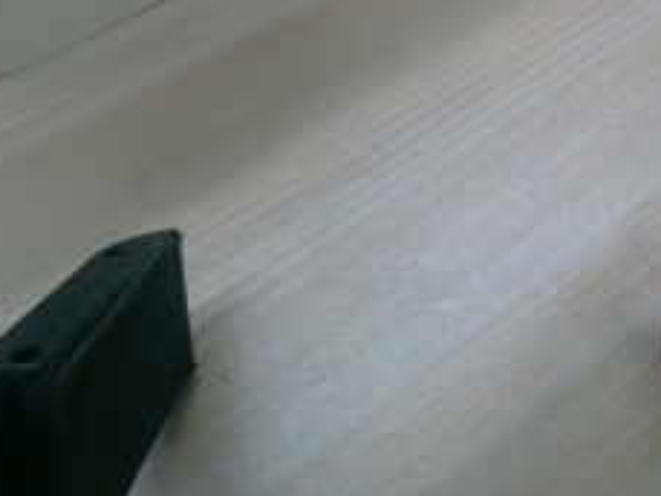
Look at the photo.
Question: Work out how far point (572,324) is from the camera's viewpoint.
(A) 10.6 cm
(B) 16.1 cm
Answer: (A) 10.6 cm

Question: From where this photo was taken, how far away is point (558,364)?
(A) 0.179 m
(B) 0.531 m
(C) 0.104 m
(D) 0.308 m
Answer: (C) 0.104 m

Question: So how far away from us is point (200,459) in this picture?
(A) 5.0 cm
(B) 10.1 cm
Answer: (B) 10.1 cm

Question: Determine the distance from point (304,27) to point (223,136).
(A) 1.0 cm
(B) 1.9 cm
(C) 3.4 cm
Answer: (C) 3.4 cm

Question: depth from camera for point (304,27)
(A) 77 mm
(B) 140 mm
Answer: (B) 140 mm

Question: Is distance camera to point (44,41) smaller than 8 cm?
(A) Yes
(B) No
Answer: (B) No

